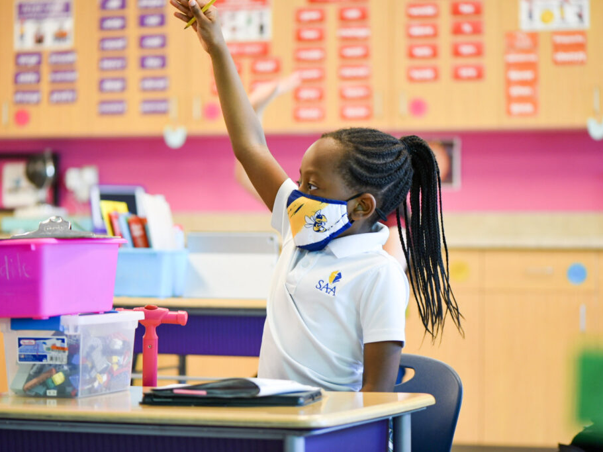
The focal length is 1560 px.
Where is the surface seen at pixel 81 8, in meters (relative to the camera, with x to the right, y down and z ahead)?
(-1.19, -1.18, 8.45)

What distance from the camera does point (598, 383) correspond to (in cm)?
70

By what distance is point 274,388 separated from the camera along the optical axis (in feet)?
6.17

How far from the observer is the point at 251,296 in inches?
190

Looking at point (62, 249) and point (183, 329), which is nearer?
point (62, 249)

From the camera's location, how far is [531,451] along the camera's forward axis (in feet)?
22.4

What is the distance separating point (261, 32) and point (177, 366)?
1.96 m

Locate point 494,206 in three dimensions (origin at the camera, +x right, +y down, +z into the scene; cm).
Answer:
(101, -10, 816)

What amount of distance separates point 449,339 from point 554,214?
1421 millimetres

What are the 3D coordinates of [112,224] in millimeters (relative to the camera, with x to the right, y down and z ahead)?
(-587, -4, 4840)

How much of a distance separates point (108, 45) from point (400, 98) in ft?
5.56

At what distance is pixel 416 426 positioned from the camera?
112 inches

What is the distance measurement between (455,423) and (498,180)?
543 cm

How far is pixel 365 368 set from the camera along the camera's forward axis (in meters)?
2.34

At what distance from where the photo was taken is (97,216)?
5.06 metres

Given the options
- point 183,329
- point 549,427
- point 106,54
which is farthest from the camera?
point 106,54

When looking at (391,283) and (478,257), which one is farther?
(478,257)

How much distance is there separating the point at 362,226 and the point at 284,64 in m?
5.36

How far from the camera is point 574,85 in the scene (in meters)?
7.47

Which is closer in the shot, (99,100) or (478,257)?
(478,257)

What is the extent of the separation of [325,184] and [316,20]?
17.6 ft

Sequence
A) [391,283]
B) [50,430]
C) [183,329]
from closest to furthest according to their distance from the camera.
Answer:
[50,430], [391,283], [183,329]

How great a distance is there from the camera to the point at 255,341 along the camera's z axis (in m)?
4.49
